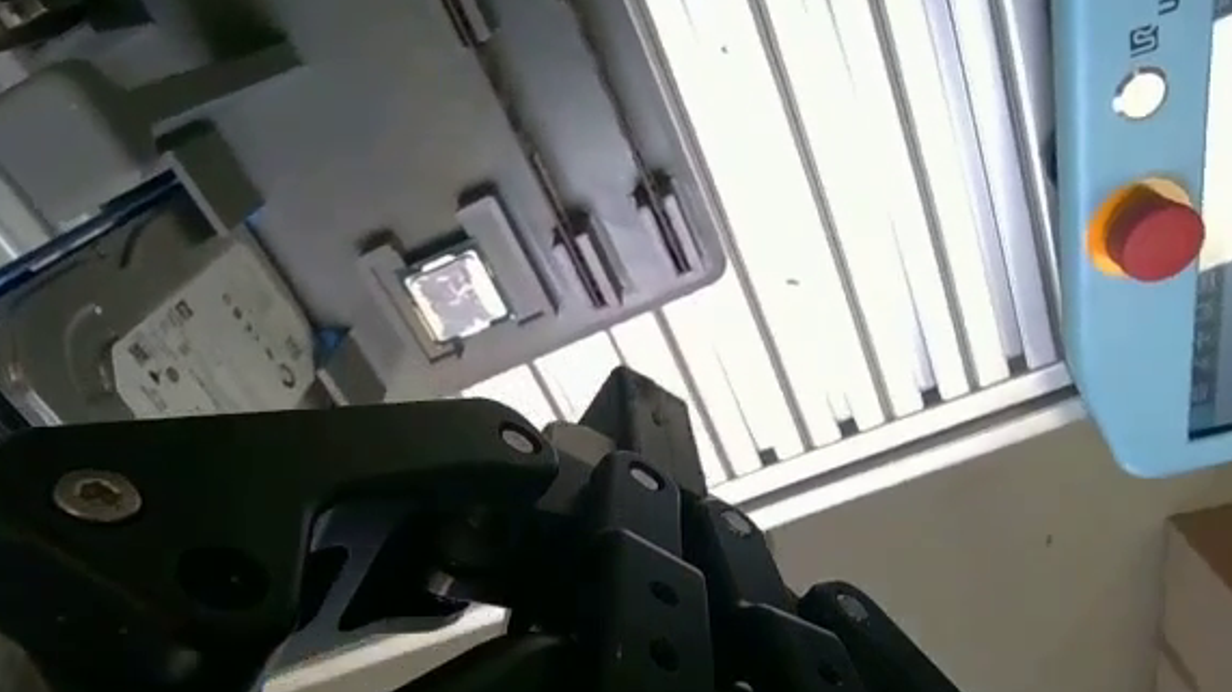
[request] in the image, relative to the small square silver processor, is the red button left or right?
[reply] Right.
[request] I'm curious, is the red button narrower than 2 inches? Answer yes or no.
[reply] Yes.
